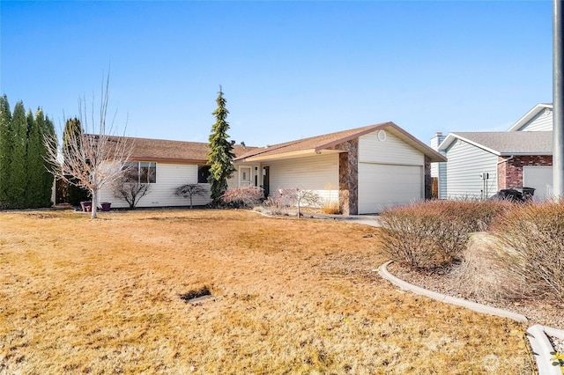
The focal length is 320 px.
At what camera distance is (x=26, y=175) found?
54.4 feet

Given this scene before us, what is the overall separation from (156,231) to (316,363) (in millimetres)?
7508

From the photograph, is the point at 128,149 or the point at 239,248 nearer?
the point at 239,248

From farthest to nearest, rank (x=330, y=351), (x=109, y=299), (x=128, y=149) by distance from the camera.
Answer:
(x=128, y=149)
(x=109, y=299)
(x=330, y=351)

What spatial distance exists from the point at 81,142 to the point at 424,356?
544 inches

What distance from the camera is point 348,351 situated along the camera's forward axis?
2.71 meters

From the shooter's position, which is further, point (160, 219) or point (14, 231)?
point (160, 219)

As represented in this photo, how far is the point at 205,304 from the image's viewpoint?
386cm

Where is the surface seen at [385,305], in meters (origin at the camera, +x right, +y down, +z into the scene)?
(1.19, 1.36, 3.67)

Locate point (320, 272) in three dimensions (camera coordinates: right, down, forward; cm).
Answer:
(62, 138, 518)

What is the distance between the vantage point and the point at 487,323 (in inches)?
124

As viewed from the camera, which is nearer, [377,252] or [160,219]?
[377,252]

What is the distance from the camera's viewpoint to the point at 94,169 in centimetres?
1218

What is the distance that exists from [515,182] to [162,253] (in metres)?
16.2

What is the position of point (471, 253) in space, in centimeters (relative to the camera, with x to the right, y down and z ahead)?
(267, 92, 448)

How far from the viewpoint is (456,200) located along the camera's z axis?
24.3 feet

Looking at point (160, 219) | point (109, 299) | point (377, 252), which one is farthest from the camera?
point (160, 219)

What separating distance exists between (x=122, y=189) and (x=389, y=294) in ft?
52.8

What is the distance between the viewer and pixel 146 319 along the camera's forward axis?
3406mm

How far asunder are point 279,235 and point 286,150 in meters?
8.76

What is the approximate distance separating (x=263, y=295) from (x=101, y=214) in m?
12.4

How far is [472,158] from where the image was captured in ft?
59.9

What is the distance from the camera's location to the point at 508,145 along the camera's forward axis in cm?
1583
